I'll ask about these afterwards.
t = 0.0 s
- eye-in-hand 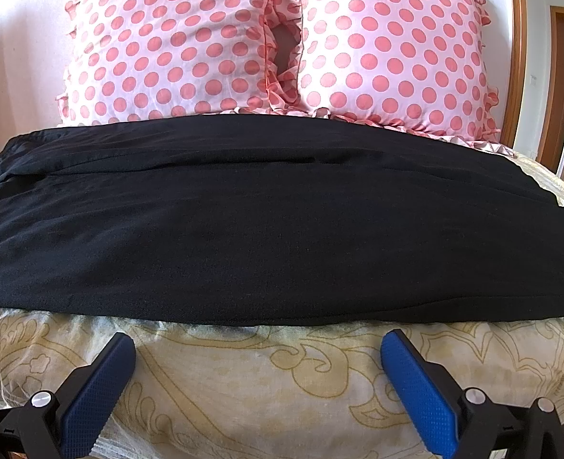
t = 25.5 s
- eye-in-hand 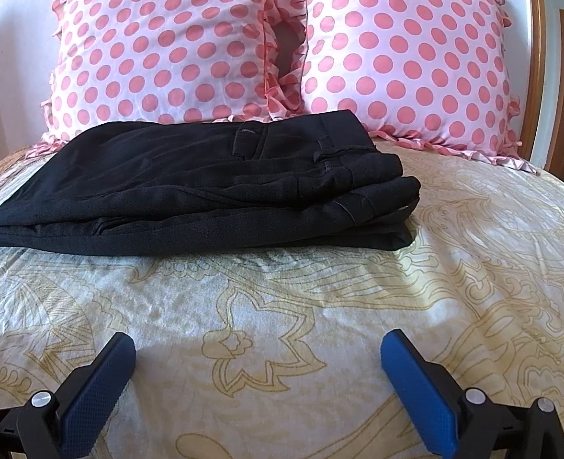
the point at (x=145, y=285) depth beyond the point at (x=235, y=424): 5.4 centimetres
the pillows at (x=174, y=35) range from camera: 36.3 centimetres
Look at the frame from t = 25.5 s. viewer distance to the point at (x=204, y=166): 20.8 centimetres
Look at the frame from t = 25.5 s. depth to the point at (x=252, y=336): 11.7 centimetres
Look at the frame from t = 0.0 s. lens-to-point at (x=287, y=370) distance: 9.9 centimetres
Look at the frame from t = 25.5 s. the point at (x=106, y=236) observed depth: 14.2 centimetres
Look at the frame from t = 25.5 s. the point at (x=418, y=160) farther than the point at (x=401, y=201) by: 17.7 centimetres
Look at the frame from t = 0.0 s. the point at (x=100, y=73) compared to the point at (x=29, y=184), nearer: the point at (x=29, y=184)
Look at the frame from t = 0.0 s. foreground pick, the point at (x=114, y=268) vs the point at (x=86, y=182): the point at (x=114, y=268)
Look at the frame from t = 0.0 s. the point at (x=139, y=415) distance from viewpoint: 8.1 centimetres
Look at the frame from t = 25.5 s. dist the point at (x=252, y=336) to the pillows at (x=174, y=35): 45.2 centimetres
